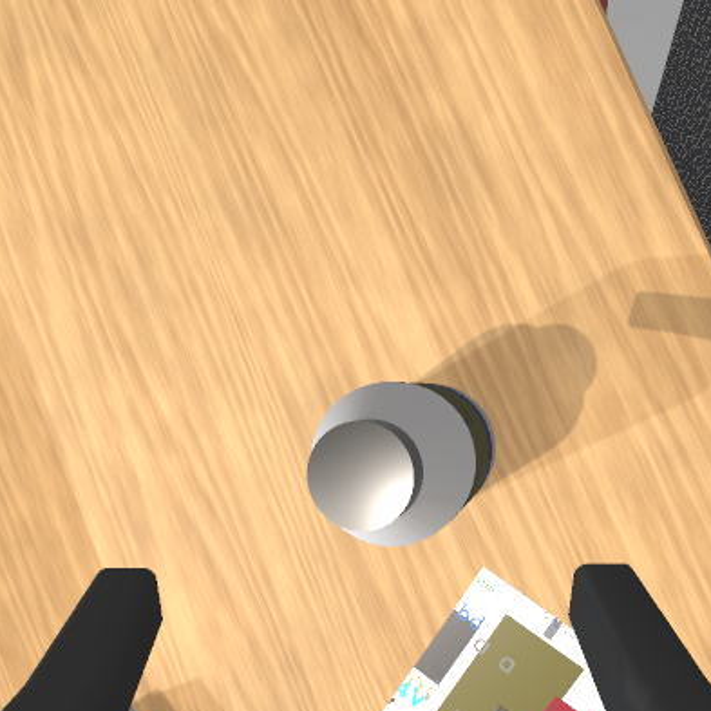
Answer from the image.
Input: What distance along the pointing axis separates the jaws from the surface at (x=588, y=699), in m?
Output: About 0.127m
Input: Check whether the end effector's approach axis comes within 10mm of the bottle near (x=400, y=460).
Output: No
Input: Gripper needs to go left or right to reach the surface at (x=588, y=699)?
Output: Right
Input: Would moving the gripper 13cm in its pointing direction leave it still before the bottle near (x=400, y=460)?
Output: No
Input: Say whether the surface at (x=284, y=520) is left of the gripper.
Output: Yes
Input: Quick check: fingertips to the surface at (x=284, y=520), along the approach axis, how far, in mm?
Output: About 184mm
